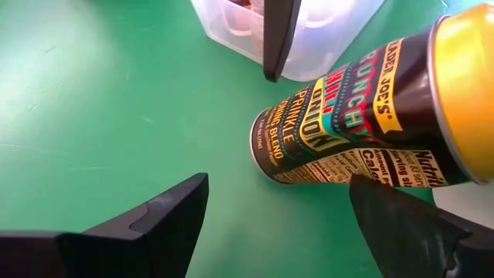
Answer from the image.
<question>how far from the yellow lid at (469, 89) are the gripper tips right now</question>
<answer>around 2.9 inches</answer>
